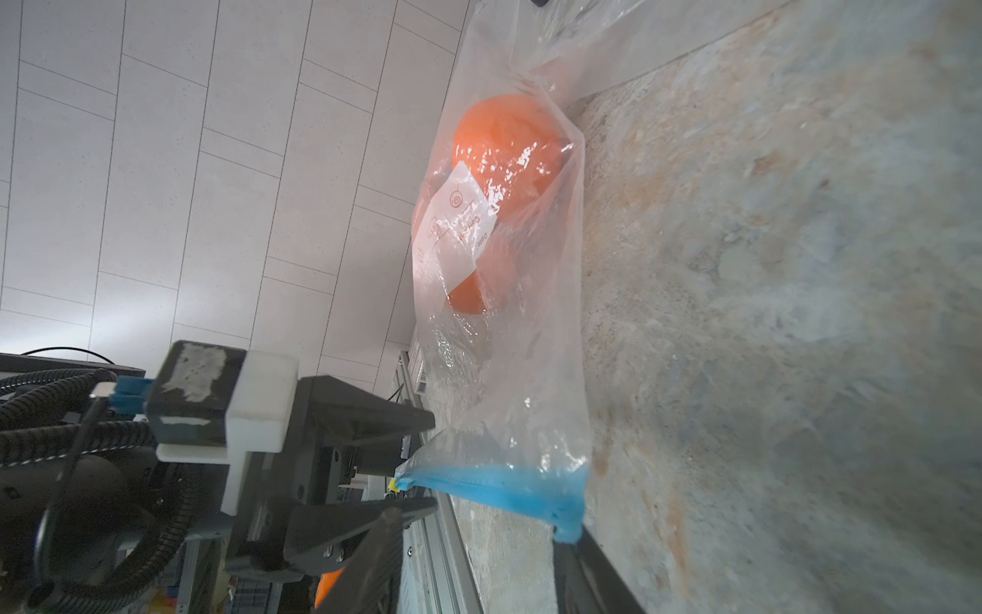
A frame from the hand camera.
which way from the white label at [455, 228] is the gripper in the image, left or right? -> right
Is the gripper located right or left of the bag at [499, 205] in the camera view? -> left
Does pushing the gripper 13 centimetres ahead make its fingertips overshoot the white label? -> No
